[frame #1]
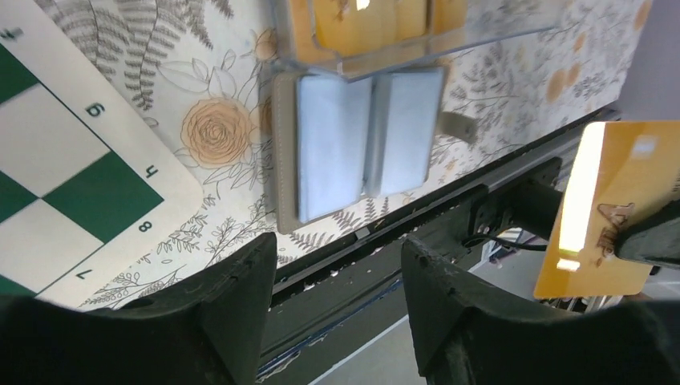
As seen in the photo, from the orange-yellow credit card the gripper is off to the left.
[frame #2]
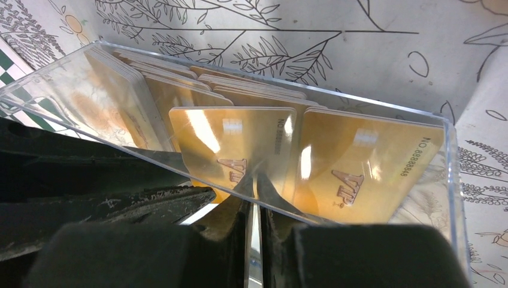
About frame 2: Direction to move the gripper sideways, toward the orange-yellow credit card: right.
